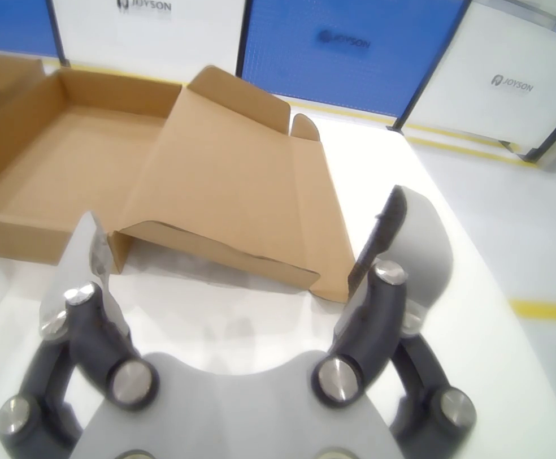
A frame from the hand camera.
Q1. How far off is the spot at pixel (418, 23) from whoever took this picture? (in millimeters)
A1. About 1949 mm

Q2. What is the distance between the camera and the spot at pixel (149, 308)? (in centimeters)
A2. About 25.7 cm

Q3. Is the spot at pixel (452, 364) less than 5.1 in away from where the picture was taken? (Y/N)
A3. N

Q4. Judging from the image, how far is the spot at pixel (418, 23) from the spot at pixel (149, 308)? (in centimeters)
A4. About 262.0 cm

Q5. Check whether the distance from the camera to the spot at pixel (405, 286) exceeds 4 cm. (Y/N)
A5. Y

